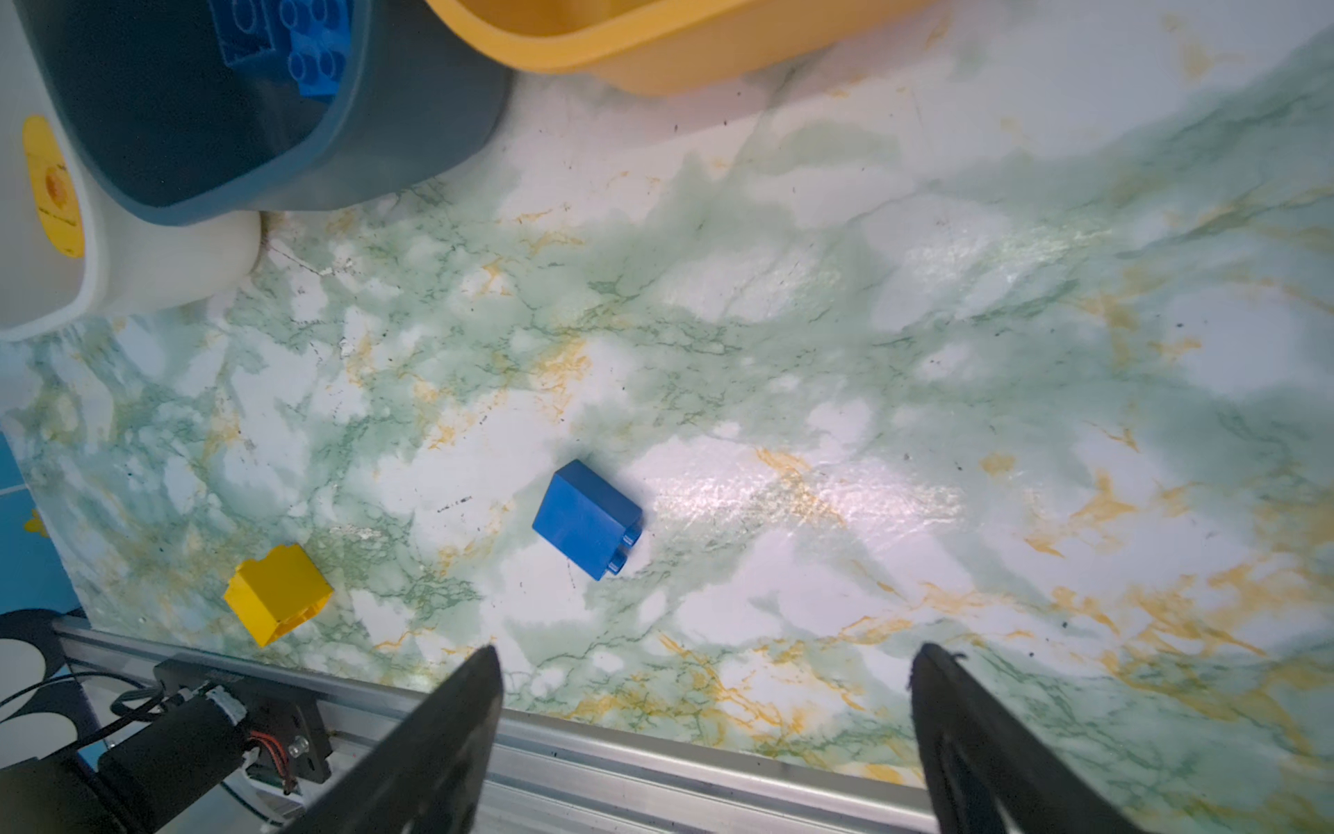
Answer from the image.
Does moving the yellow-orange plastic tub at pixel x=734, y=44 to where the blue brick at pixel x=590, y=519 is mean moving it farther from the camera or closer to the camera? Farther
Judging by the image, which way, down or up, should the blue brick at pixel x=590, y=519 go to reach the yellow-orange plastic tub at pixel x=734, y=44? Up
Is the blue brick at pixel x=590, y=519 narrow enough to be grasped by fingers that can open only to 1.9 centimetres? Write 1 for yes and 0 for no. 0
